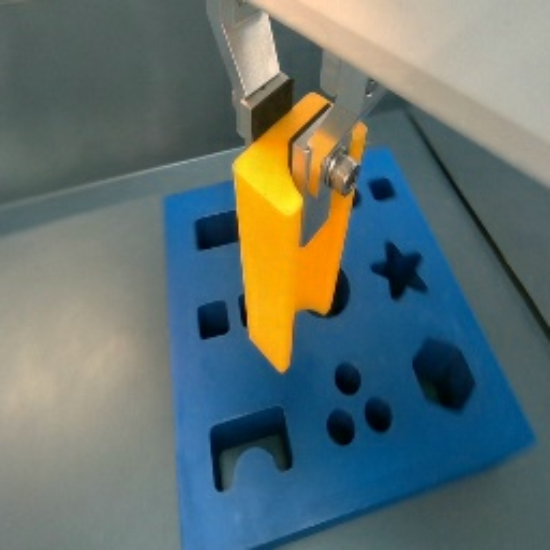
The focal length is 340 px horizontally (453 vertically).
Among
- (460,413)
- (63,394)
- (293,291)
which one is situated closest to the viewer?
(293,291)

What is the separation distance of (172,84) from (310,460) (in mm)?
318

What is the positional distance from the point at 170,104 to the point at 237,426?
280 mm

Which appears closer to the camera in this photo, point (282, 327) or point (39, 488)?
point (282, 327)

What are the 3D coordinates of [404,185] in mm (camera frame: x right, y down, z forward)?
(129, -63, 316)

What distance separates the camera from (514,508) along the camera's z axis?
0.241 meters

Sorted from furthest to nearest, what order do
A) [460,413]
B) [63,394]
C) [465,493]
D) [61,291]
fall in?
1. [61,291]
2. [63,394]
3. [465,493]
4. [460,413]

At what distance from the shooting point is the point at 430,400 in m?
0.274

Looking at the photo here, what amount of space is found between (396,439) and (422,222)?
15.1 centimetres

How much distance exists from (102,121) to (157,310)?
177 mm

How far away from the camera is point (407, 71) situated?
0.229ft

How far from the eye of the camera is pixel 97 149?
0.379 metres

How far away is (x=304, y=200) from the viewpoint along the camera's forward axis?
12.2 cm

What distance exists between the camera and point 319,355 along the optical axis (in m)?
0.242

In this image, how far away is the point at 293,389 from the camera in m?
0.231

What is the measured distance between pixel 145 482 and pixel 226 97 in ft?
1.009

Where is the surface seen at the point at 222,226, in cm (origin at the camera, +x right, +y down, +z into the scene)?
(-4.3, -3.4, 31.4)

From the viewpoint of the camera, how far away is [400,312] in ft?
0.840

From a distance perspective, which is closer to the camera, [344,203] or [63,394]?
[344,203]

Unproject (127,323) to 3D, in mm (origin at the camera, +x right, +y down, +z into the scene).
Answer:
(-131, 34, 311)

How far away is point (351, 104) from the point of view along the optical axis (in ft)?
0.328

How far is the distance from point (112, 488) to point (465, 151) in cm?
42.5
